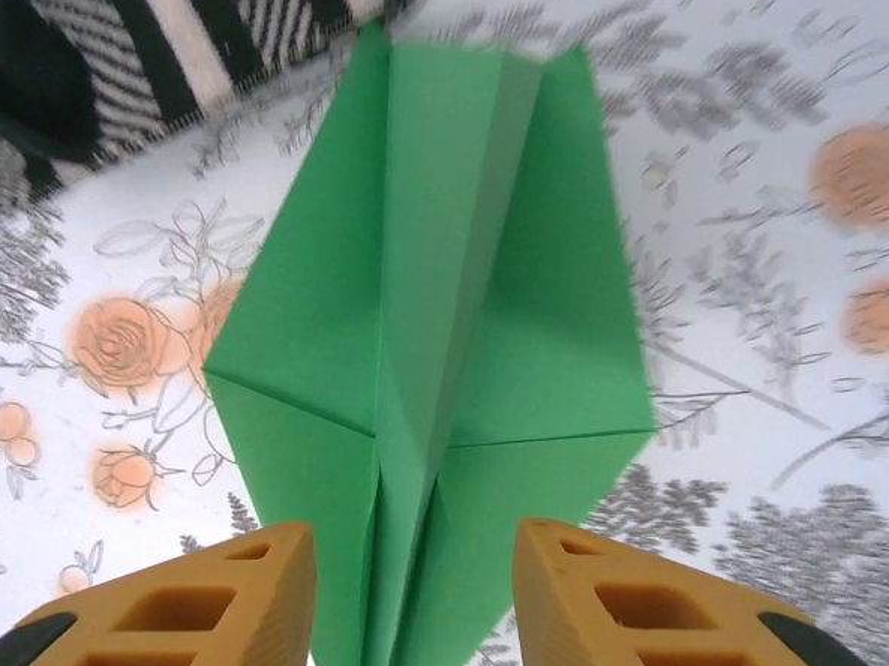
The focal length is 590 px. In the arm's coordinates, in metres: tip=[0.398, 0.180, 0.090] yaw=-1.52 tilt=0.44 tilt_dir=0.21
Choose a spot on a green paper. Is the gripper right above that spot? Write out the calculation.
Green paper: pixel (428, 378)
Spot straight below the gripper: (427, 484)
Error right in the image: about 0.000 m
Error up in the image: about 0.024 m
Image right, in the arm's axes = (cos(yaw), sin(yaw)) = (cos(-1.52), sin(-1.52)) = (0.051, -0.999)
Image up, in the arm's axes = (-sin(yaw), cos(yaw)) = (0.999, 0.051)
Move = error right * image right + error up * image up = 0.000 * (0.051, -0.999) + 0.024 * (0.999, 0.051) = (0.024, 0.001) m
Target = tip + move = (0.398, 0.180) + (0.024, 0.001) = (0.422, 0.181) m
Distance to move = sqrt(0.024^2 + 0.001^2) = 0.024 m
Lined up (within 0.02 m)? 0.024 >= 0.02, so no
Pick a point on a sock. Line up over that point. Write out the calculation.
Sock: pixel (60, 75)
Spot straight below the gripper: (427, 484)
Error right in the image: about -0.099 m
Error up in the image: about 0.103 m
Image right, in the arm's axes = (cos(yaw), sin(yaw)) = (cos(-1.52), sin(-1.52)) = (0.051, -0.999)
Image up, in the arm's axes = (-sin(yaw), cos(yaw)) = (0.999, 0.051)
Move = error right * image right + error up * image up = -0.099 * (0.051, -0.999) + 0.103 * (0.999, 0.051) = (0.098, 0.104) m
Target = tip + move = (0.398, 0.180) + (0.098, 0.104) = (0.496, 0.284) m
Distance to move = sqrt(0.098^2 + 0.104^2) = 0.143 m
Lined up to begin with (within 0.02 m)? 0.143 >= 0.02, so no
